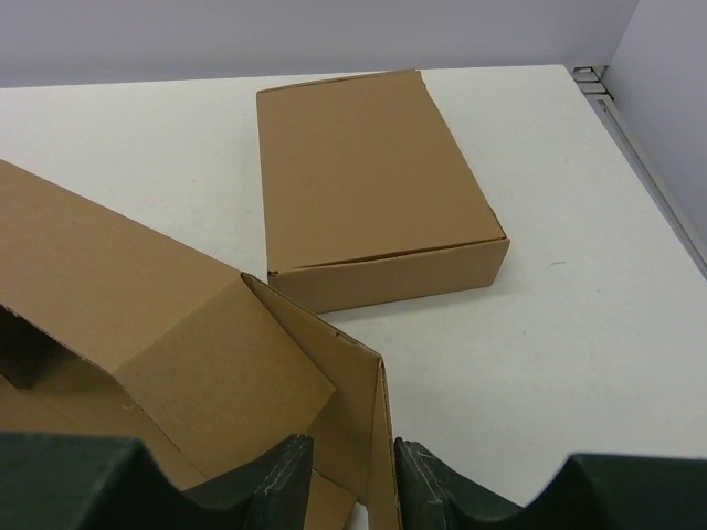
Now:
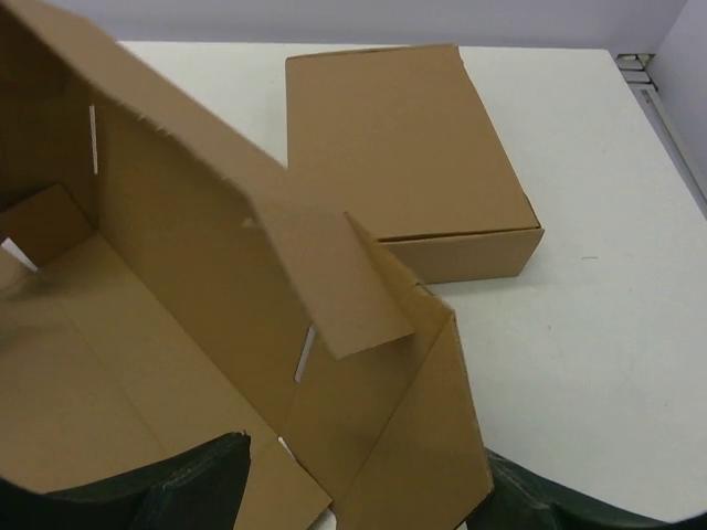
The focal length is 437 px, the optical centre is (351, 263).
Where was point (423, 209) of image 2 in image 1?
[393, 228]
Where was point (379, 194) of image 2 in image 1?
[350, 217]
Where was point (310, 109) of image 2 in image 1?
[281, 139]
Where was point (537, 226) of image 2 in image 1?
[503, 237]
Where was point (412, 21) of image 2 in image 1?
[377, 48]
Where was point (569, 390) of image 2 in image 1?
[547, 392]
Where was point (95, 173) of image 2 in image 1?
moved
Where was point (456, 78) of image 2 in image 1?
[419, 102]
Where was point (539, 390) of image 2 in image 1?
[518, 394]
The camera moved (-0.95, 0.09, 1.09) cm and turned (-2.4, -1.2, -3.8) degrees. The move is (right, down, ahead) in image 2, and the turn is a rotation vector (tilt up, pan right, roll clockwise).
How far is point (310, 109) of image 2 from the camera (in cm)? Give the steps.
Match in image 1: (281, 139)
Lens distortion: small
With the camera's turn undone = (281, 139) rotated by (2.4, 1.2, 3.8) degrees = (299, 115)
Parallax in x = 299 - 310 = -11 px
Pixels from centre = 299 - 351 = -52 px
Depth = (focal length * move right - pixels from centre * move ahead) / parallax = (437 * (-0.95) - (-52) * 1.09) / (-11) = (-415.15 - (-56.68)) / (-11) = -358.47 / (-11) = 32.6 cm
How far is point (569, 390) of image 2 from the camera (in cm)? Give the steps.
Match in image 1: (547, 392)
Lens distortion: small
With the camera's turn undone = (547, 392) rotated by (2.4, 1.2, 3.8) degrees = (547, 386)
Parallax in x = 547 - 569 = -22 px
Pixels from centre = 547 - 351 = 196 px
Depth = (focal length * move right - pixels from centre * move ahead) / parallax = (437 * (-0.95) - 196 * 1.09) / (-22) = (-415.15 - 213.64) / (-22) = -628.79 / (-22) = 28.6 cm
